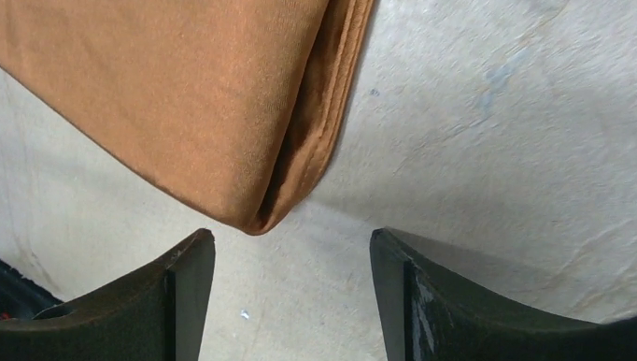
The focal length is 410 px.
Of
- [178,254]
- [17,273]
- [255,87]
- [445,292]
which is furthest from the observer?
[17,273]

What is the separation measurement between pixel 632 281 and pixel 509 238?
3.3 cm

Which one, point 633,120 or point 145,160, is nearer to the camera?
point 633,120

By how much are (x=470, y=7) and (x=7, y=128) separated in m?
0.30

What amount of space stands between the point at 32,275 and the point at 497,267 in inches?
15.46

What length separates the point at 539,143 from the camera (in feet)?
0.38

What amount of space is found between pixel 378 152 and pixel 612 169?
65 millimetres

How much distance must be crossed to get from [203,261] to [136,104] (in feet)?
0.32

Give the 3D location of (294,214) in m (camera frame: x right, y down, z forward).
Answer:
(-0.010, 0.014, 0.170)

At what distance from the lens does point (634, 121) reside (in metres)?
0.10

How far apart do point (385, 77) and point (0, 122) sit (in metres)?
0.28

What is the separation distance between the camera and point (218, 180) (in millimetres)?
166

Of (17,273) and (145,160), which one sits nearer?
(145,160)

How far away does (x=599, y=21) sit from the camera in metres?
0.10

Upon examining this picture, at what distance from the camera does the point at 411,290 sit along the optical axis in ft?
0.32

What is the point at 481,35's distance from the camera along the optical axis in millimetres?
114

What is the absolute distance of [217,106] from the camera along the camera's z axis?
15.5cm

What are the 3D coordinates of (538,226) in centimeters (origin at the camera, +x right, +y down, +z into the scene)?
(6.6, 1.4, 12.5)

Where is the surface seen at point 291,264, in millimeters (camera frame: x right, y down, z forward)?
(-12, 38, 182)

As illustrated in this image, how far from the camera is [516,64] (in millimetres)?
113

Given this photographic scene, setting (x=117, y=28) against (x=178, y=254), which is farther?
(x=117, y=28)

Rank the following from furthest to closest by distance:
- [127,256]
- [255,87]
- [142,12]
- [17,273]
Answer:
1. [17,273]
2. [127,256]
3. [142,12]
4. [255,87]

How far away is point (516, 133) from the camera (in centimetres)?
11.9
